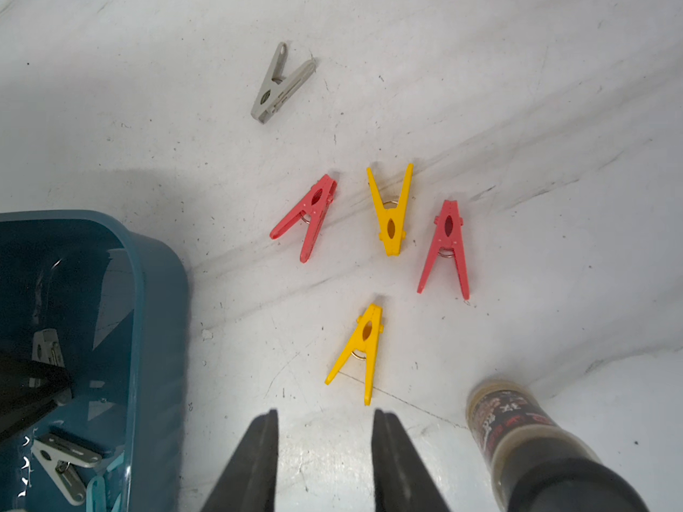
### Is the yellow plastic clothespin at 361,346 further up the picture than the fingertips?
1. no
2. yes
2

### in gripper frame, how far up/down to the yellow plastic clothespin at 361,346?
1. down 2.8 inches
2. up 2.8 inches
1

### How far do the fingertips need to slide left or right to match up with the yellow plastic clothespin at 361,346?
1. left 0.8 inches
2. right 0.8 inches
2

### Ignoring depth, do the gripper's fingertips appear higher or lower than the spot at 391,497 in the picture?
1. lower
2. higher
2

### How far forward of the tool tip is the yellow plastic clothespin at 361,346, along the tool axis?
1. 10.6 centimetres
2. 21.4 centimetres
1

